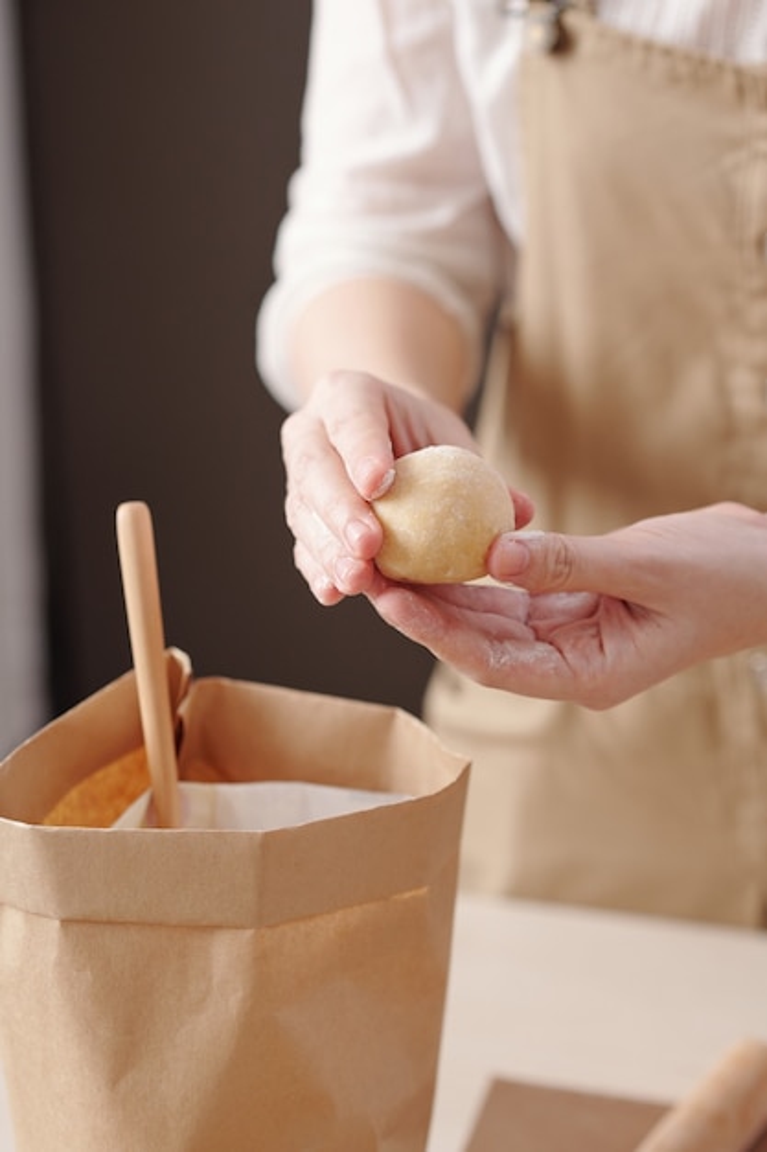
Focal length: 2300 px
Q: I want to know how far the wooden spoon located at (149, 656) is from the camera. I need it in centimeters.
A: It's roughly 85.7 centimeters from the lens.
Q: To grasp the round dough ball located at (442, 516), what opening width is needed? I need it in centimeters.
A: Looks like 5.7 centimeters.
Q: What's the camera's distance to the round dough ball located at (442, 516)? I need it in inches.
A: Looks like 35.8 inches.
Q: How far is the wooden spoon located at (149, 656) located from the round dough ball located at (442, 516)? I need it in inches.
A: Around 5.2 inches, point to point.
